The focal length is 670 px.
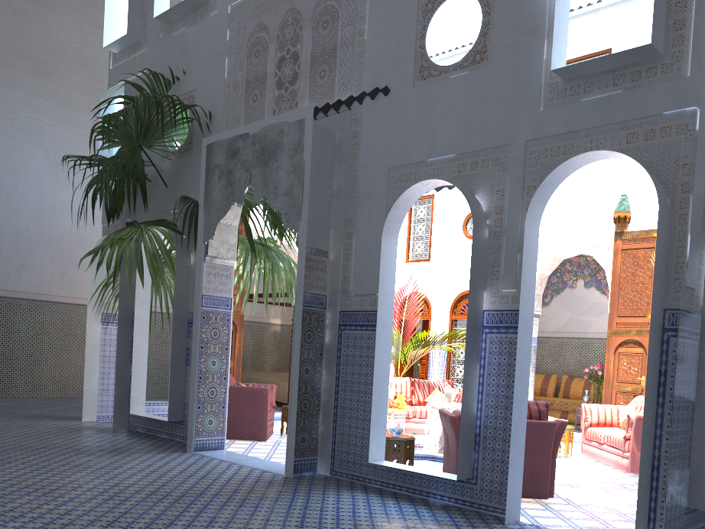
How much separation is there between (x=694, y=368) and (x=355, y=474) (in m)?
2.09

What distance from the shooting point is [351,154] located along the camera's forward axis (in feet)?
15.1

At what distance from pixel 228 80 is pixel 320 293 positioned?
2.16 metres

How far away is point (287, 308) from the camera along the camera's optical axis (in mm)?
12323

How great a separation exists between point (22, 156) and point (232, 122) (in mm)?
4975

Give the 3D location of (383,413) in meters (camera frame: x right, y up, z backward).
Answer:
(0.19, -0.91, -4.02)

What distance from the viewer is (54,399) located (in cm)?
887

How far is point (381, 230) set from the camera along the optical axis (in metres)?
4.30

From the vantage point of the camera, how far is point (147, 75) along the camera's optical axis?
6212 millimetres

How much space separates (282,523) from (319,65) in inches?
126

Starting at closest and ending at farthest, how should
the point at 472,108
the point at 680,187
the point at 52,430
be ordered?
the point at 680,187, the point at 472,108, the point at 52,430

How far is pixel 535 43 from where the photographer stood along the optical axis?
3.72m

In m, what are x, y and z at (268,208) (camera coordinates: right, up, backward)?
(-0.71, 0.46, -5.82)

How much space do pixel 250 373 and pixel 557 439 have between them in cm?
697

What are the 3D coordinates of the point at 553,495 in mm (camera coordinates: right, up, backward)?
(1356, -1545, -4312)

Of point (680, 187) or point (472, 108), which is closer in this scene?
point (680, 187)

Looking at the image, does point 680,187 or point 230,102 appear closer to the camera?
point 680,187

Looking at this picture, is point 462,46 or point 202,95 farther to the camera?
point 462,46

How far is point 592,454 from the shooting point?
648cm

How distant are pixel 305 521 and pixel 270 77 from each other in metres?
3.45

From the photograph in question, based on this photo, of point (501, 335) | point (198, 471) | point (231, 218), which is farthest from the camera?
point (231, 218)

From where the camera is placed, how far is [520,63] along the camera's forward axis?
12.4 ft

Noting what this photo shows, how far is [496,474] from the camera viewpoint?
11.4 ft
